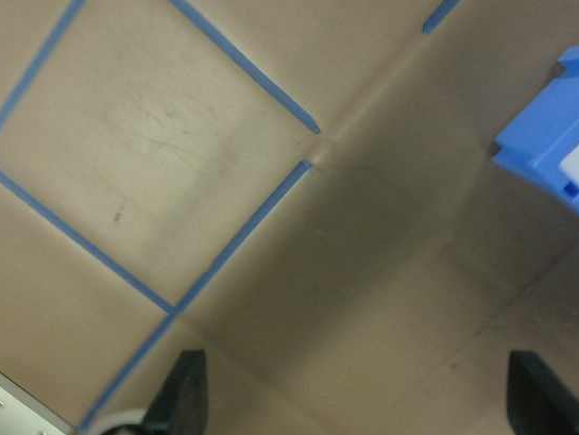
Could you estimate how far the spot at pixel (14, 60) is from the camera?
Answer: About 457 mm
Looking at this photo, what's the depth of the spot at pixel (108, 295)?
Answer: About 512 mm
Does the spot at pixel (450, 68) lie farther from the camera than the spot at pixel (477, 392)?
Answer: No
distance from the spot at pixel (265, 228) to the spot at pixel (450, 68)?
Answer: About 222 mm
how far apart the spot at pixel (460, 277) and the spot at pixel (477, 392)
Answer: About 128 mm
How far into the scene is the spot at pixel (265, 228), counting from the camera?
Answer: About 475 mm
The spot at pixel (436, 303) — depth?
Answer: About 478 mm
